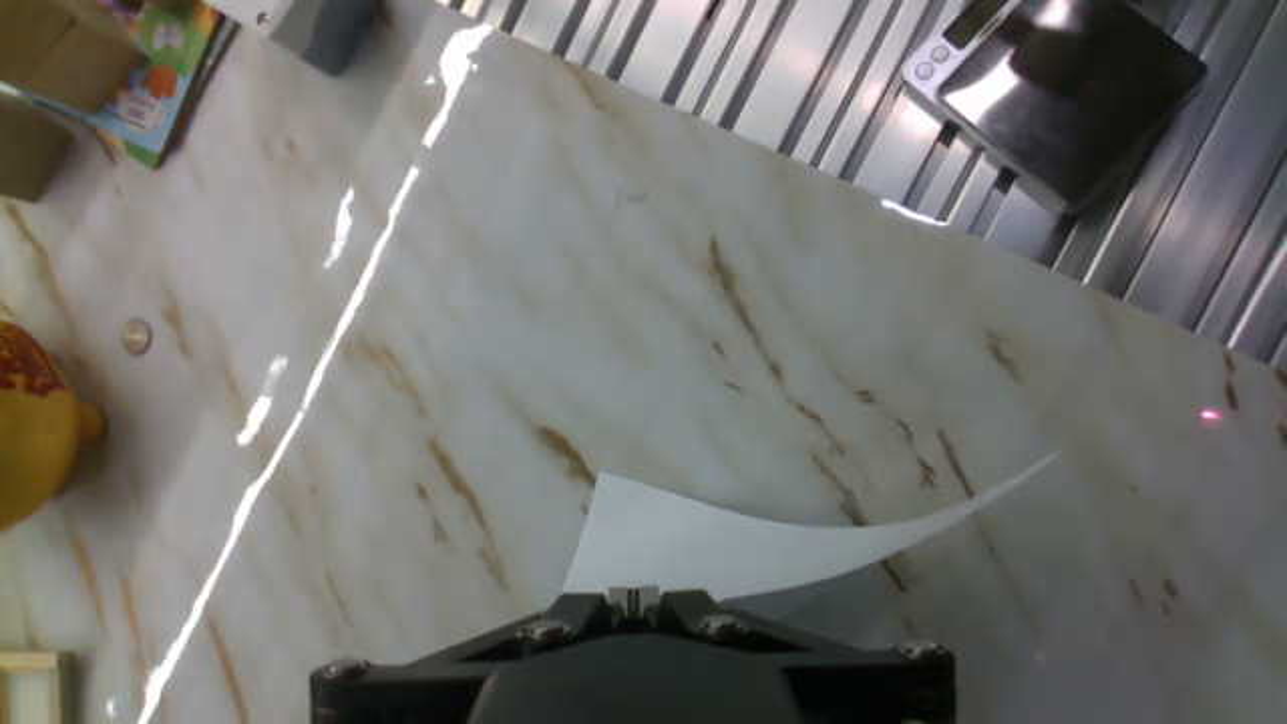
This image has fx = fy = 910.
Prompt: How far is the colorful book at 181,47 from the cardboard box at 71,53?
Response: approximately 6.8 cm

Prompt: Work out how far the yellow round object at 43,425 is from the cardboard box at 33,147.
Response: approximately 20.6 cm

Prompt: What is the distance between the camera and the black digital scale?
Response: approximately 49.8 cm

